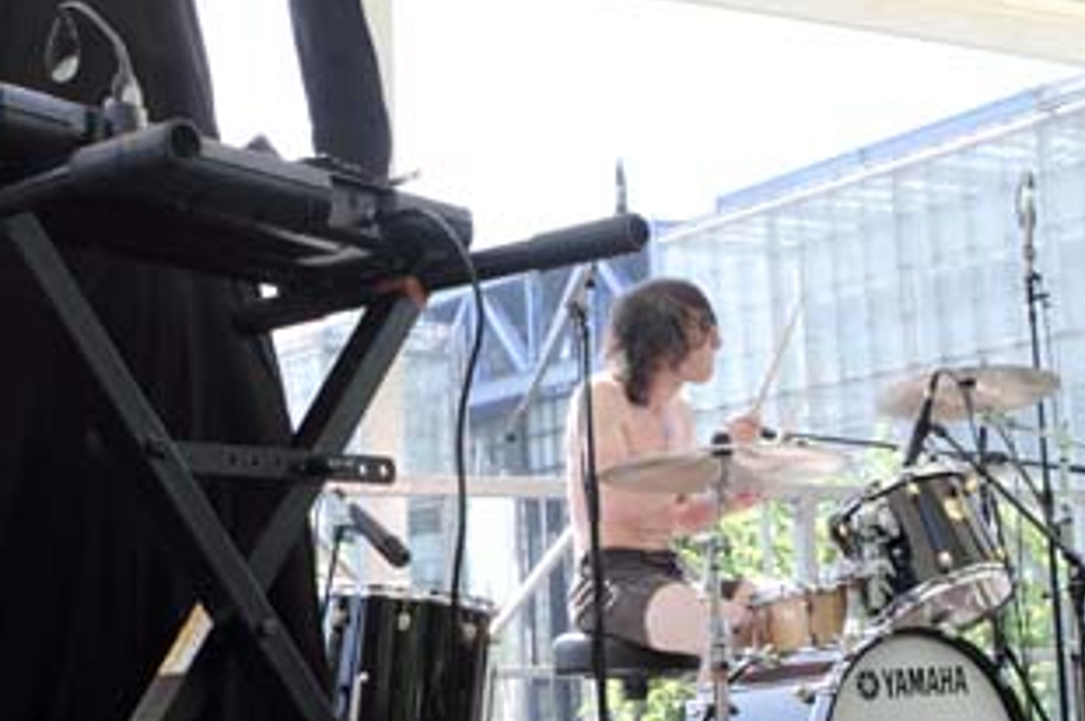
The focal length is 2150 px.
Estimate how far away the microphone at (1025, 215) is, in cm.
477.0
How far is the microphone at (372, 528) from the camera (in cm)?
418.4
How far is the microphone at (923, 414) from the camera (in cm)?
454.7
